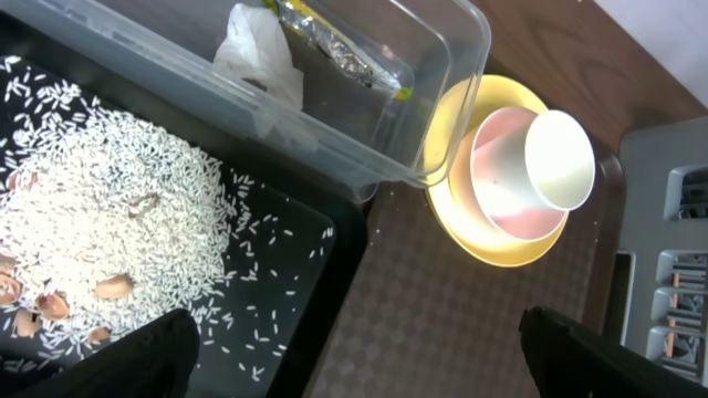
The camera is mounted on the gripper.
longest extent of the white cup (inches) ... 3.8
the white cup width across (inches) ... 2.6
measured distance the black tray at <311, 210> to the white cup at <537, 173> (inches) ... 7.0
